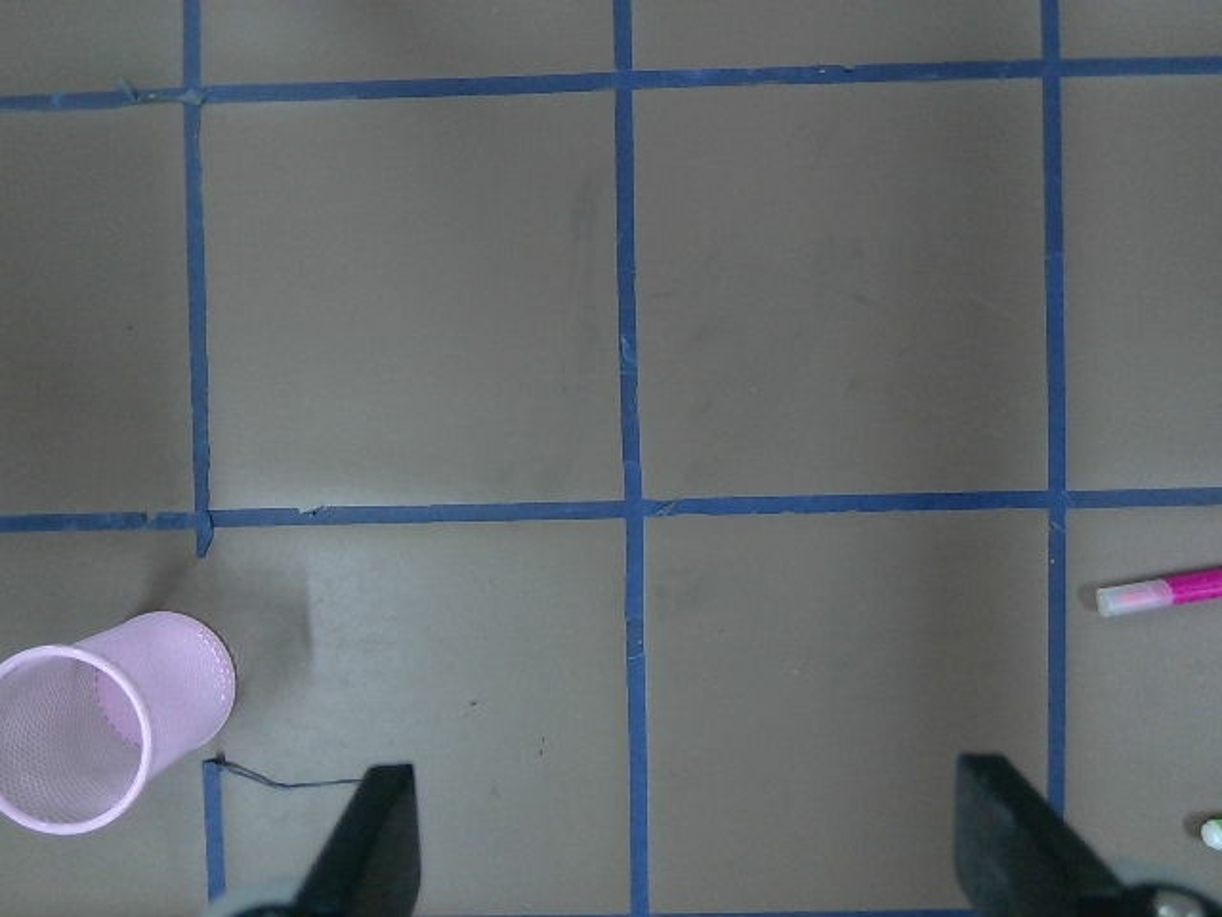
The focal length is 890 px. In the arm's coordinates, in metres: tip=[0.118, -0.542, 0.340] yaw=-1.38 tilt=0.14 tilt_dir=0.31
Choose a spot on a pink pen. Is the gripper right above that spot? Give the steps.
Pink pen: at (1186, 587)
Where the gripper would land: (649, 576)
Gap right in the image ≈ 0.297 m
Gap up in the image ≈ -0.009 m
Image right, in the arm's axes = (cos(yaw), sin(yaw)) = (cos(-1.38), sin(-1.38)) = (0.190, -0.982)
Image up, in the arm's axes = (-sin(yaw), cos(yaw)) = (0.982, 0.190)
Move = gap right · image right + gap up · image up = 0.297 · (0.190, -0.982) + (-0.009) · (0.982, 0.190) = (0.048, -0.293) m
Target = tip + move = (0.118, -0.542) + (0.048, -0.293) = (0.166, -0.835) m
Distance to move = √(0.048² + (-0.293)²) = 0.297 m
Lined up (within 0.02 m)? 0.297 ≥ 0.02, so no
